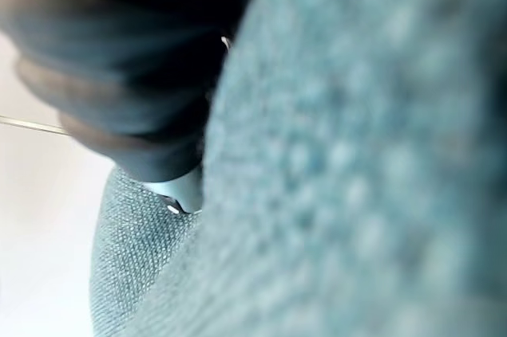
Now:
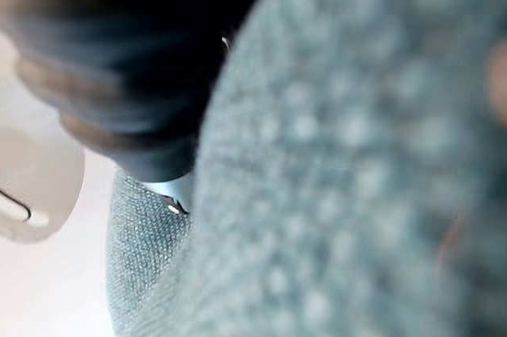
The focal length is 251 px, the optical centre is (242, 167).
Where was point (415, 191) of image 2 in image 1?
out of view
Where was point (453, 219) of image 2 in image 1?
out of view
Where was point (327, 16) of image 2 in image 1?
out of view
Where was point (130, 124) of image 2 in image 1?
on the gripper
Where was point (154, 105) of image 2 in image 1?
on the gripper
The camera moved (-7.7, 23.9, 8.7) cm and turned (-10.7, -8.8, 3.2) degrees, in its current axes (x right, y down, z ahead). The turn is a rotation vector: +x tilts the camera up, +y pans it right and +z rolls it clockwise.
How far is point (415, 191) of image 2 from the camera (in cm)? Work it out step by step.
In image 1: out of view, so can't triangulate
Depth by eye ≈ 3.6 cm
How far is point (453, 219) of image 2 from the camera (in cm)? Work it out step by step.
In image 1: out of view, so can't triangulate
Depth by eye ≈ 3.5 cm
